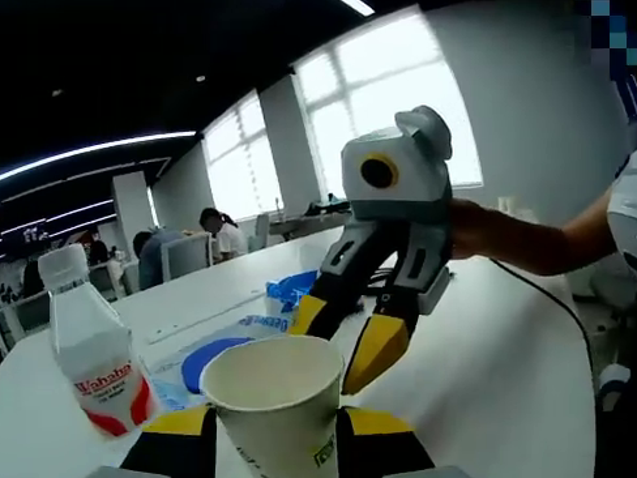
Q1. I'd like to know the distance between point column 325, row 243 and point column 375, row 418. [centimeters] Round it. Spell it out.
A1. one hundred two centimetres

Q2. I'd like to know the distance between point column 140, row 379 and point column 118, row 290. [centimeters] Round it. Spell it out.
A2. two hundred eighty-six centimetres

Q3. I'd like to know the distance between point column 357, row 401 and point column 264, row 199. [centimeters] Round it. Spell it out.
A3. three hundred seventy-six centimetres

Q4. Looking at this photo, what's the depth of point column 325, row 243? [centimeters] Round it. Spell it out.
A4. one hundred ten centimetres

Q5. Give me the range from the camera to point column 230, row 144. [centimeters] Round it. Spell it out.
A5. four hundred thirteen centimetres

Q6. How far away from the viewer does point column 264, row 199 sit? [centimeters] Round it. Spell it out.
A6. three hundred eighty-two centimetres

Q7. Which one is more in the foreground, point column 140, row 379 or point column 375, row 418?
A7. point column 375, row 418

Q8. How far does point column 118, row 290 lie from the point of view of this shot? [centimeters] Round it. Spell it out.
A8. two hundred twenty-one centimetres

